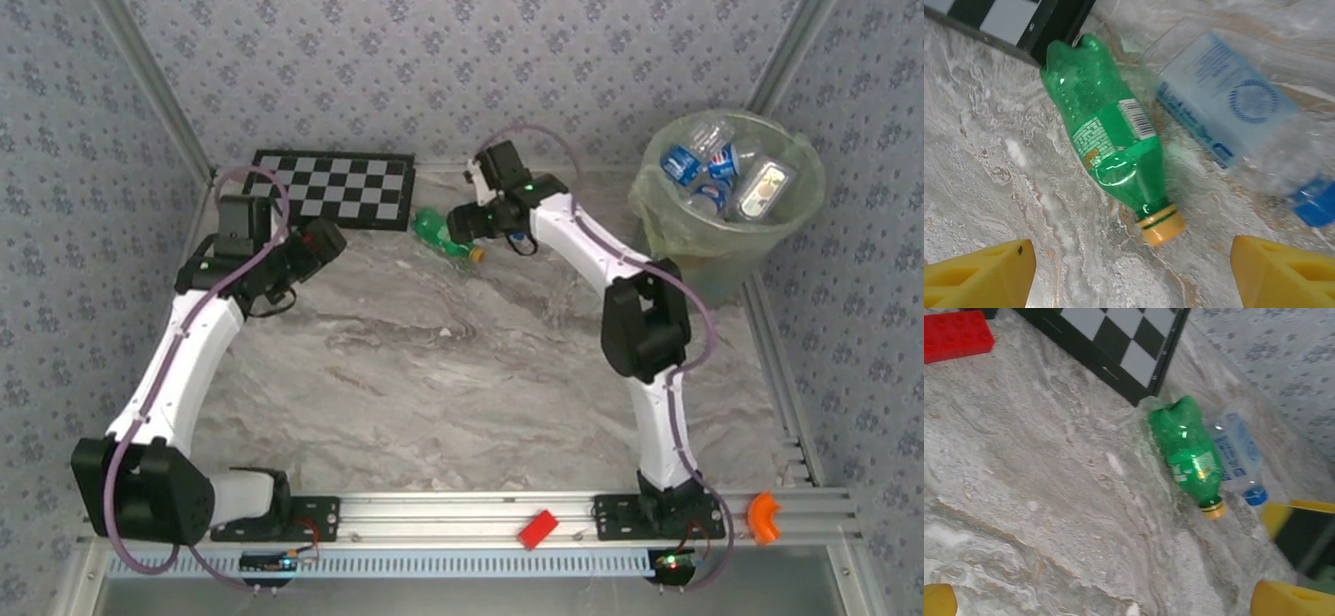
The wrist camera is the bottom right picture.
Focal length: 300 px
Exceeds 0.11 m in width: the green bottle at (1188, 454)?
no
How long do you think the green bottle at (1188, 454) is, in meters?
roughly 0.152 m
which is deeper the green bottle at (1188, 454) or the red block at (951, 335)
the green bottle
